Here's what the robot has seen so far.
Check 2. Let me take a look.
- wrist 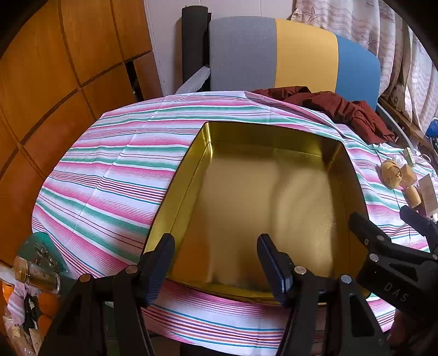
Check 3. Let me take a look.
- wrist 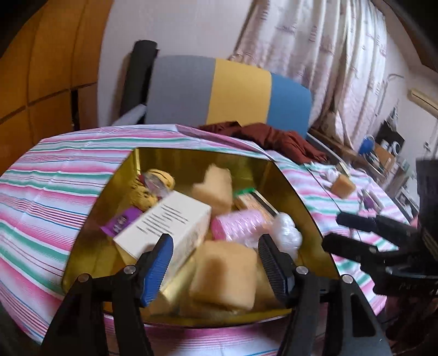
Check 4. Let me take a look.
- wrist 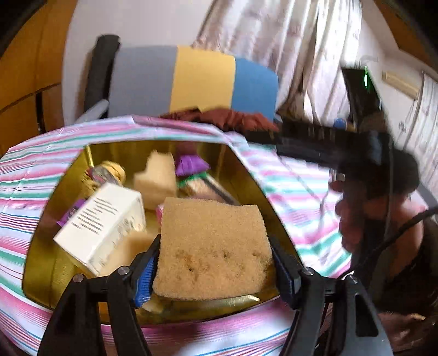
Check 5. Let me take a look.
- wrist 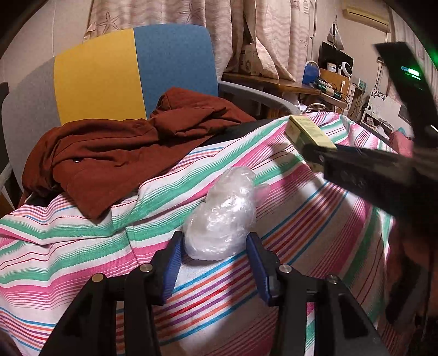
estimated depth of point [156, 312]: 0.079m
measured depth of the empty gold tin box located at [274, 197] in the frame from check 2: 0.247m
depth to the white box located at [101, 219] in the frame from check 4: 0.127m
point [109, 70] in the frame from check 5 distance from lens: 0.432m
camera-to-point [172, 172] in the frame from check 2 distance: 0.299m
